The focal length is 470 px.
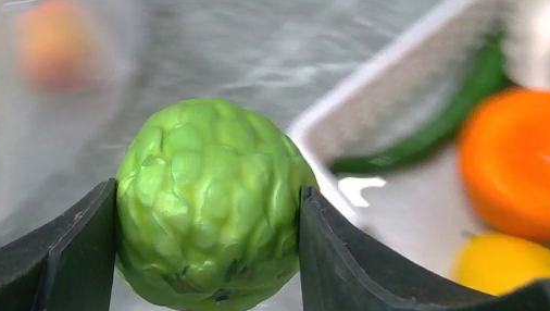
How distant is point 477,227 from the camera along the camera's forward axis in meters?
0.312

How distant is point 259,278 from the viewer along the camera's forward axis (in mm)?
135

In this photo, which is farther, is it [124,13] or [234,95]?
[124,13]

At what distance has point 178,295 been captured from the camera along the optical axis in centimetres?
13.3

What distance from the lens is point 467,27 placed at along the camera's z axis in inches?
11.77

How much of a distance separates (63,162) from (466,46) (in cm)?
32.7

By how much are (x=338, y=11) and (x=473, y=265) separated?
21.4 centimetres

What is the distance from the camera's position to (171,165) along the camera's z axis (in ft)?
0.441

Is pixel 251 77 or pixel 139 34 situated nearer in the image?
pixel 251 77

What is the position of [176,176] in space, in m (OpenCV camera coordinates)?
(-0.028, 0.006, 0.131)

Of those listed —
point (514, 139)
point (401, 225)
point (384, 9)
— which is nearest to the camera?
point (514, 139)

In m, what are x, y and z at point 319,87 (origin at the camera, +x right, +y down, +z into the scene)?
(0.033, -0.052, 0.365)

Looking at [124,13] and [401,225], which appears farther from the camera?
[124,13]

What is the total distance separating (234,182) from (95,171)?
288 millimetres

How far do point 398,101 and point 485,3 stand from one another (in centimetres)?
8.0

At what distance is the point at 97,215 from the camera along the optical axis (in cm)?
11.1

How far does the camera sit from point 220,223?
0.416 feet

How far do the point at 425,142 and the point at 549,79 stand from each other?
82 mm

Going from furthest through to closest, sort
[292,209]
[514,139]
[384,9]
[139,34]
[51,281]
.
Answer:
[139,34]
[384,9]
[514,139]
[292,209]
[51,281]

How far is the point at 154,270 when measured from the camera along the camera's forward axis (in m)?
0.128

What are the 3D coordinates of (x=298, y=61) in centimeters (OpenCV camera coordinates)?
(1.8, -7.5, 37.5)

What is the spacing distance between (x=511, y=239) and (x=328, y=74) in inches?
6.64

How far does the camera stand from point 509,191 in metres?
0.268
